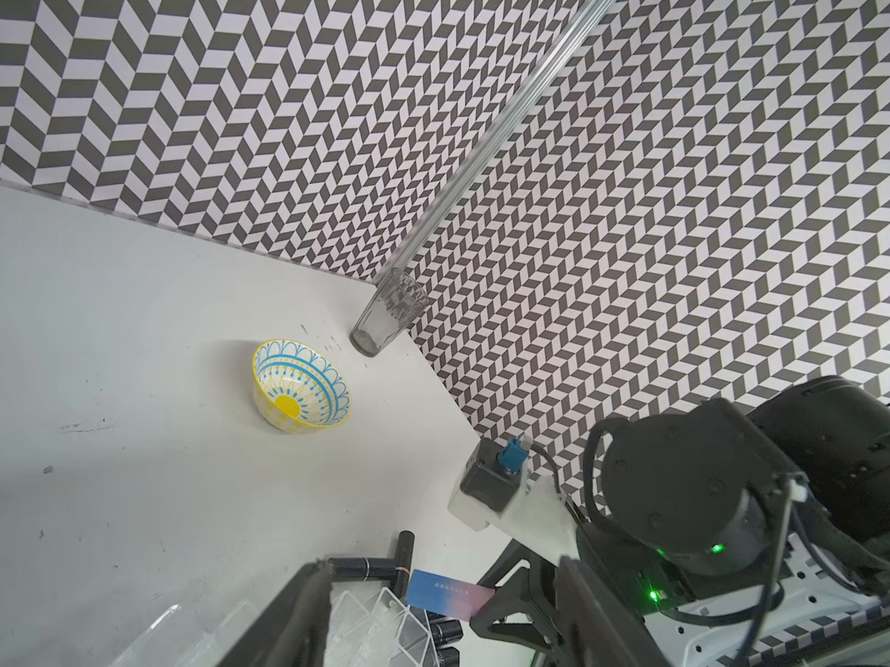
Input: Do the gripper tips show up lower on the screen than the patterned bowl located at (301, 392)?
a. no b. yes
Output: b.
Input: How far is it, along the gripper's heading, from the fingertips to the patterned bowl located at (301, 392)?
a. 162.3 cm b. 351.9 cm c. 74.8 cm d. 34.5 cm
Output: d.
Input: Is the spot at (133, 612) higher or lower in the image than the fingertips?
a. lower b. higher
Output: a.
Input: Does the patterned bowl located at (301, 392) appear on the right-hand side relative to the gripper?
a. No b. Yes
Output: a.
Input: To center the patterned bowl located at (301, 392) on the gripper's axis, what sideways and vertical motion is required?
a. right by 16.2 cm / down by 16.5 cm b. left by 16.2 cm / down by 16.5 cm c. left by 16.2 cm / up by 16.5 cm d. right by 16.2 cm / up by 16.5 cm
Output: b.
